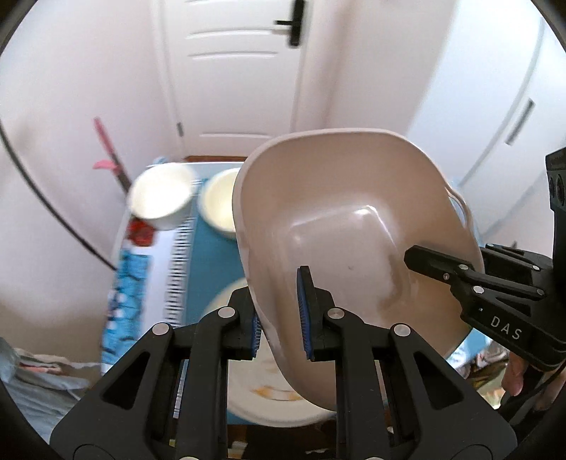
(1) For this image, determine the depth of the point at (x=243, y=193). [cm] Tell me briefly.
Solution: It's about 11.0 cm away.
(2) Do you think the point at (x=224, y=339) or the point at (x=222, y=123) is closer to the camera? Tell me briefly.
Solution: It's the point at (x=224, y=339).
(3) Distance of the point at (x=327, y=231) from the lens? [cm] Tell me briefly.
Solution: 17.8 cm.
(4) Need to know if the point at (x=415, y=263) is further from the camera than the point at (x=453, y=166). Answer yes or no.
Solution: No.
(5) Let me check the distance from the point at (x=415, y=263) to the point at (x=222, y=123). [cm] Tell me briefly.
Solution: Straight line: 132.1 cm.
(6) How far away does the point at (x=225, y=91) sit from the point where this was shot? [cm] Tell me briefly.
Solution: Somewhere near 102.1 cm.
